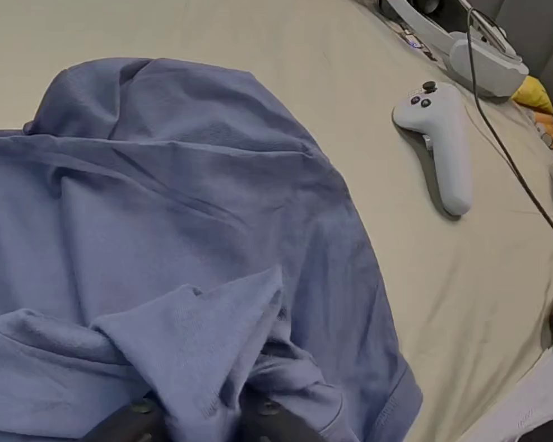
Tell me the distance from the viewpoint to point (283, 169). [cm] Leave out the unit.
=> 18.8
Tell me the distance from the viewpoint to point (256, 172). [cm] Leave out the unit.
=> 18.1
Tell me the distance from the viewpoint to point (384, 157). [cm] Leave out the unit.
=> 24.8
Tell me the distance from the viewpoint to point (232, 266). [cm] Leave out the unit.
=> 16.0
